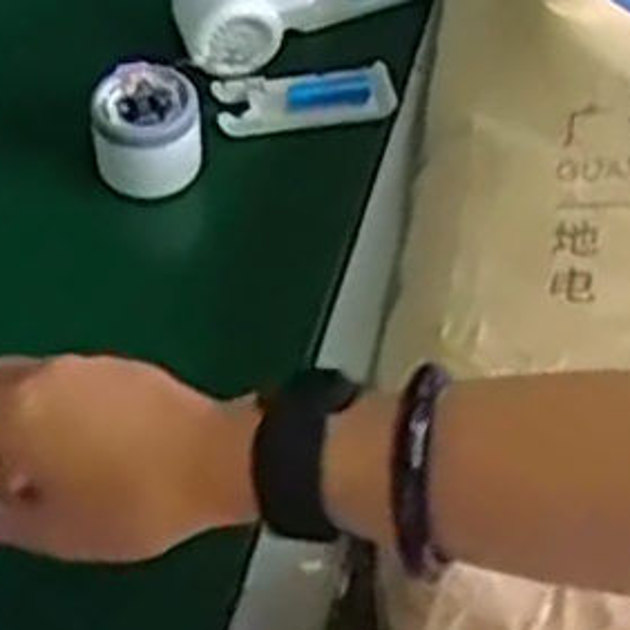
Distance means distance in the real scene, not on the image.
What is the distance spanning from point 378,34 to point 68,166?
9.42 inches

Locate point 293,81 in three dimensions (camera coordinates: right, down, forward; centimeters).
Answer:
(-1.2, -13.6, 80.2)

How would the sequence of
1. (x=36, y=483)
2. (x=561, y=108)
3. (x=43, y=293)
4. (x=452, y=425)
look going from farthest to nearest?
(x=43, y=293) > (x=561, y=108) > (x=36, y=483) > (x=452, y=425)

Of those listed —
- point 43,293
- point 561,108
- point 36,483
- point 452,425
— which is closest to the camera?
point 452,425

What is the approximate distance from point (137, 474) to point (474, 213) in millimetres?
220

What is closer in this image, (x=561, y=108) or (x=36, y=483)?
(x=36, y=483)

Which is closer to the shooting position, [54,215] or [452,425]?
[452,425]

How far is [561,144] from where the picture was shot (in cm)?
64.5

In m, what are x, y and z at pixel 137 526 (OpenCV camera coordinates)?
(-0.061, 0.072, 0.483)

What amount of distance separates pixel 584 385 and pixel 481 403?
0.033 meters

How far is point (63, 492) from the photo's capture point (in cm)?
49.3

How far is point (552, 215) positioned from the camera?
24.27 inches

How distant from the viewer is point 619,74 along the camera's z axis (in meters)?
0.659

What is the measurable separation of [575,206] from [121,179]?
261 millimetres

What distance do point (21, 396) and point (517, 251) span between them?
227 millimetres

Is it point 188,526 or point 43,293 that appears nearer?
point 188,526

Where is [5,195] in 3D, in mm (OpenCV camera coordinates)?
(-172, -66, 765)

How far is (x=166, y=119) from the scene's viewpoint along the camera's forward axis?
0.742 meters

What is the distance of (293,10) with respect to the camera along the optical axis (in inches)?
32.10

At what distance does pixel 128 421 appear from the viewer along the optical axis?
0.490 meters

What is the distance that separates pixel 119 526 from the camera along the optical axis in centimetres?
48.7

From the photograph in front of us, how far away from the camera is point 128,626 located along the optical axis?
0.757 metres

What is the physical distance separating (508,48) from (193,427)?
0.952 feet
